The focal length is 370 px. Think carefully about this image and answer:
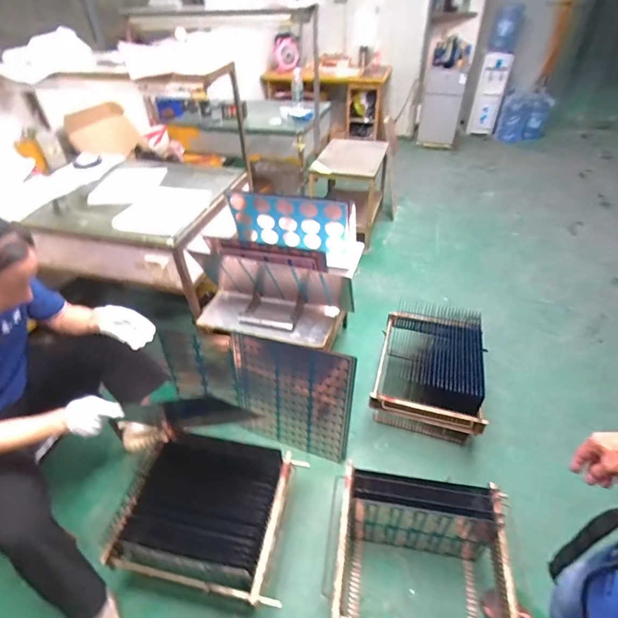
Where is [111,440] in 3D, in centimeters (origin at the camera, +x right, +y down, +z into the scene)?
(-79.4, 52.7, 150.3)

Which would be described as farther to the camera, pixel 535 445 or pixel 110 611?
pixel 535 445

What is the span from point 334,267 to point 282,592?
1160 mm

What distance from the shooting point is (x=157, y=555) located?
3.432ft

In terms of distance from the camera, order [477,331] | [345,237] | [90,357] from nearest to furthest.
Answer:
[90,357]
[345,237]
[477,331]

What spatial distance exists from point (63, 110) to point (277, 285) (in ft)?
4.622

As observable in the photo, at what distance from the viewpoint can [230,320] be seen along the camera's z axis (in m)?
1.298

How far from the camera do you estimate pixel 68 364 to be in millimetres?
1191

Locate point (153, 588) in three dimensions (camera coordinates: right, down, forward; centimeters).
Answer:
(-49.5, 89.1, 119.0)

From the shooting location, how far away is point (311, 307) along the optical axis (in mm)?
1341

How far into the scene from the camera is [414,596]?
1170 mm

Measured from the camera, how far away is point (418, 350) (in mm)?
1800

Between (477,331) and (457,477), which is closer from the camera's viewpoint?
(457,477)

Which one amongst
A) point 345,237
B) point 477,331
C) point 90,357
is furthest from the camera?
point 477,331

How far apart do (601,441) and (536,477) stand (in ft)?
3.513

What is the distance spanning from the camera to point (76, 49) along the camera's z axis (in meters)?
1.337

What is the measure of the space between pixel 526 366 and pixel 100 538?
1.988m

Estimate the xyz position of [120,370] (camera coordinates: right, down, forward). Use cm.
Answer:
(-62.7, 20.3, 124.2)

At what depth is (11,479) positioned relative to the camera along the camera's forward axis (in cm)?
97.2

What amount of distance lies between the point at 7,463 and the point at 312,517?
37.41 inches

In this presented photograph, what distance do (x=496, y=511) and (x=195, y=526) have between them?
840mm

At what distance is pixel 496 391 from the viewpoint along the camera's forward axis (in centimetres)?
171.9

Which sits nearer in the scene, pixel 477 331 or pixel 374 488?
pixel 374 488
